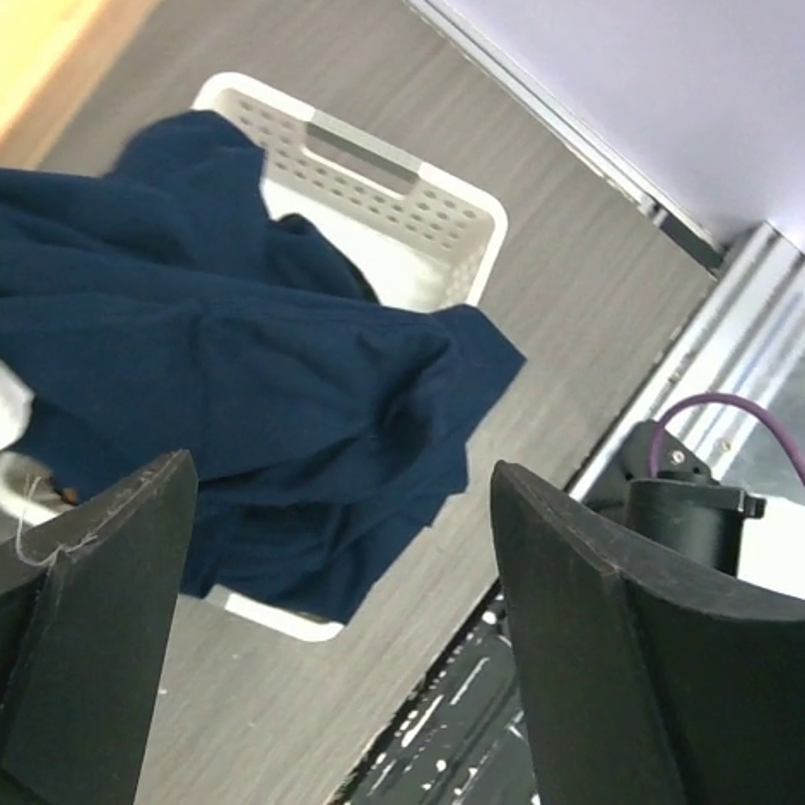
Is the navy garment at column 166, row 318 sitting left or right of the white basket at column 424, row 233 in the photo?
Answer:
Left
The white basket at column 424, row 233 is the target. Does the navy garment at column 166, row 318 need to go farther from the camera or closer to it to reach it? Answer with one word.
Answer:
Farther
